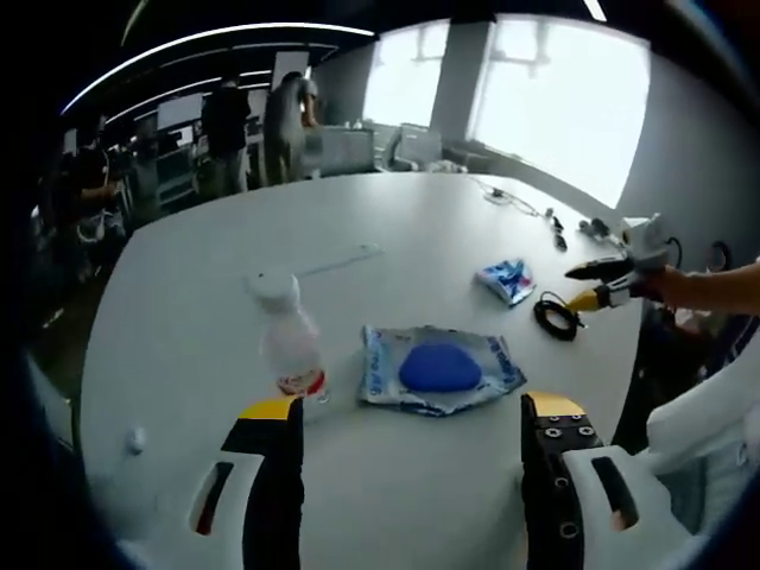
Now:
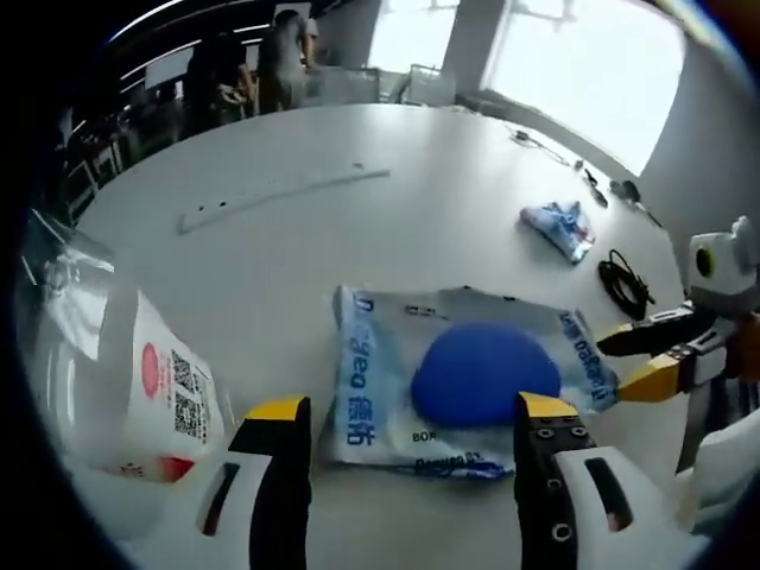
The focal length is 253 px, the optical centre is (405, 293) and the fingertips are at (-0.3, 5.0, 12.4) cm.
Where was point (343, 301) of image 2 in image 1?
[367, 332]
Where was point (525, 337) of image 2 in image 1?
[461, 351]
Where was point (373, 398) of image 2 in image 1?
[381, 375]
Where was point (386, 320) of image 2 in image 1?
[387, 342]
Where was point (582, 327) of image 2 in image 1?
[502, 345]
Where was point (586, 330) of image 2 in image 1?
[504, 346]
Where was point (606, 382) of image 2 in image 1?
[514, 374]
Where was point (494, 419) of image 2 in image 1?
[441, 389]
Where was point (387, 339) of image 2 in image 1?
[387, 350]
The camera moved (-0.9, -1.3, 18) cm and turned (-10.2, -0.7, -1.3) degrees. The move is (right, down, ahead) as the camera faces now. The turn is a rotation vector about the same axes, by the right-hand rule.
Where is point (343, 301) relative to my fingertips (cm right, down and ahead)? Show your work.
In image 1: (367, 332)
Lens distortion: small
Without the rotation = (367, 332) rotated by (10.2, 0.7, 1.3) degrees = (370, 286)
Shift in x = 370 - 343 = 27 px
Pixels from centre = 370 - 405 = -35 px
Depth = (focal length * move right - pixels from centre * move ahead) / shift = (253 * (-0.9) - (-35) * 18) / 27 = (-227.7 - (-630)) / 27 = 402.3 / 27 = 14.9 cm
Right of the camera = (x - centre x) * depth / focal length = (343 - 405) * 14.9 / 253 = -3.7 cm
Down from the camera = (y - centre y) * depth / focal length = (301 - 293) * 14.9 / 253 = 0.5 cm
From the fingertips = (right, down, depth) - fingertips = (-3.7, 0.5, 14.9) - (-0.3, 5.0, 12.4) = (-3.4, -4.5, 2.5) cm
Between the fingers? no
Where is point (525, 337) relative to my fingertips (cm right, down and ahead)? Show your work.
In image 1: (461, 351)
Lens distortion: too large to triangulate
Estimated depth: about 17.5 cm
Right of the camera: about 9.2 cm
Down from the camera: about 3.4 cm
From the fingertips = (right, down, depth) - fingertips = (9.2, 3.4, 17.5) - (-0.3, 5.0, 12.4) = (9.5, -1.6, 5.1) cm
Between the fingers? no
